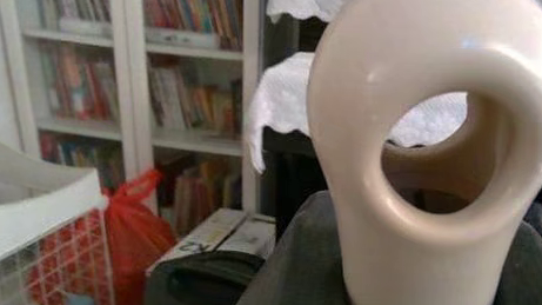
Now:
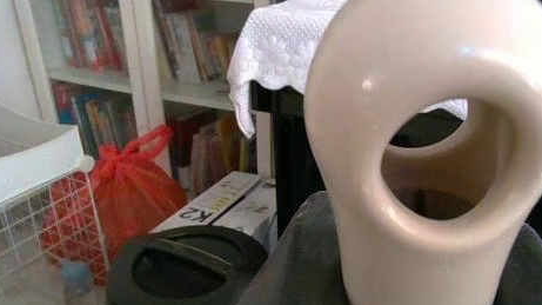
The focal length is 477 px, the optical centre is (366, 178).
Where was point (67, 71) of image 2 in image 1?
[53, 121]
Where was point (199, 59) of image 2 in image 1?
[184, 108]
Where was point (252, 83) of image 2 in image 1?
[265, 128]
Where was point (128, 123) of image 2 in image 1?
[113, 168]
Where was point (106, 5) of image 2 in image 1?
[95, 61]
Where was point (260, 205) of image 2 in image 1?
[251, 237]
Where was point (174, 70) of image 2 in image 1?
[160, 118]
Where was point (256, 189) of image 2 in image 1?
[244, 223]
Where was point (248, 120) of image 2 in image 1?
[261, 159]
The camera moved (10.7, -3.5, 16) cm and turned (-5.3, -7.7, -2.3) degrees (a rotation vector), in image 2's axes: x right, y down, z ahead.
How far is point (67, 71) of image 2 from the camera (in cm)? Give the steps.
Same point in image 1: (53, 121)
Lens distortion: small
Without the rotation = (53, 121) rotated by (5.3, 7.7, 2.3) degrees = (137, 71)
Parallax in x = 137 − 67 = 70 px
Pixels from centre = 137 − 366 = -229 px
Depth = (focal length × move right − pixels from centre × move ahead) ÷ parallax = (477 × 10.7 − (-229) × 16) ÷ 70 = (5103.9 − (-3664)) ÷ 70 = 8767.9 ÷ 70 = 125.3 cm
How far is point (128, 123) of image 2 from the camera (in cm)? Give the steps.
Same point in image 1: (113, 168)
Lens distortion: small
Without the rotation = (113, 168) rotated by (5.3, 7.7, 2.3) degrees = (190, 117)
Parallax in x = 190 − 128 = 62 px
Pixels from centre = 190 − 366 = -176 px
Depth = (focal length × move right − pixels from centre × move ahead) ÷ parallax = (477 × 10.7 − (-176) × 16) ÷ 62 = (5103.9 − (-2816)) ÷ 62 = 7919.9 ÷ 62 = 127.7 cm
